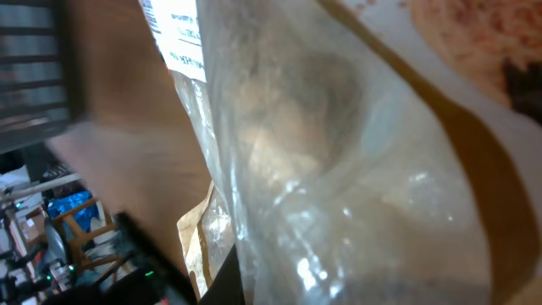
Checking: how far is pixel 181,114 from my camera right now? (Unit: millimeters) 334 millimeters
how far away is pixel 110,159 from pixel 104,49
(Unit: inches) 8.0 inches
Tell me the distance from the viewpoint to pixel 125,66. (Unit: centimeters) 38.8 centimeters
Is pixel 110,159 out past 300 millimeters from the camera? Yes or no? Yes
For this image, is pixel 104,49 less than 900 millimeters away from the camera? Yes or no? Yes
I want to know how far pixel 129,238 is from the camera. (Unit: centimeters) 48.0 centimeters
